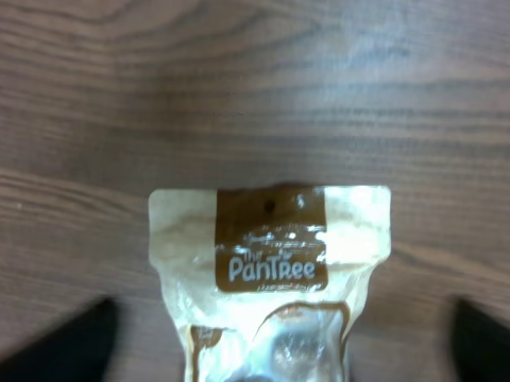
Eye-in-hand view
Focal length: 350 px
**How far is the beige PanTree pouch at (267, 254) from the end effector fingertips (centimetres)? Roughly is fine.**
12 cm

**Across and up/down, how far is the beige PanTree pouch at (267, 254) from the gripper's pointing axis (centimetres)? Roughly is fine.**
left 1 cm; down 6 cm

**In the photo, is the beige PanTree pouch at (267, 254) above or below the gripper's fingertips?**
above

